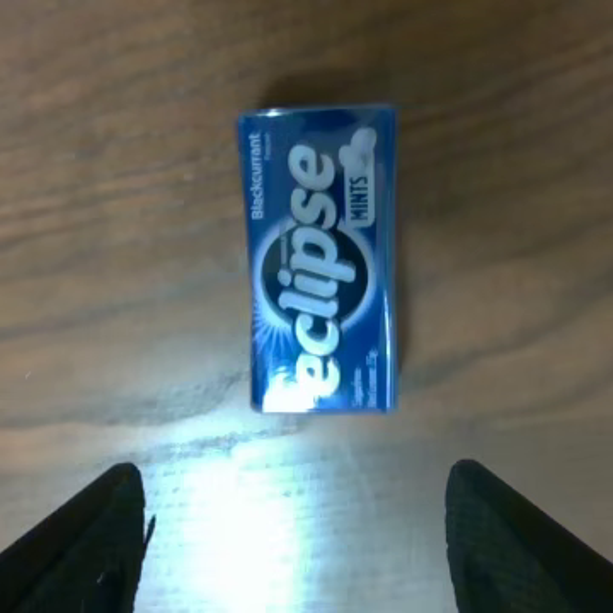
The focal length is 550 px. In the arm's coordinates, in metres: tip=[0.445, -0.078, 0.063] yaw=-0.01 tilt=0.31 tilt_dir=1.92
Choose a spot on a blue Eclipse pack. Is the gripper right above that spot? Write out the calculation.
Blue Eclipse pack: pixel (317, 152)
Going straight down, the gripper lands at: (310, 412)
Error right in the picture ≈ 0.001 m
Error up in the picture ≈ 0.065 m
Picture right, in the arm's axes = (cos(yaw), sin(yaw)) = (cos(-0.01), sin(-0.01)) = (1.000, -0.010)
Picture up, in the arm's axes = (-sin(yaw), cos(yaw)) = (0.010, 1.000)
Move = error right × picture right + error up × picture up = 0.001 × (1.000, -0.010) + 0.065 × (0.010, 1.000) = (0.002, 0.065) m
Goal = tip + move = (0.445, -0.078) + (0.002, 0.065) = (0.447, -0.013) m
Length of the move = √(0.002² + 0.065²) = 0.065 m
Lined up (within 0.02 m)? 0.065 ≥ 0.02, so no
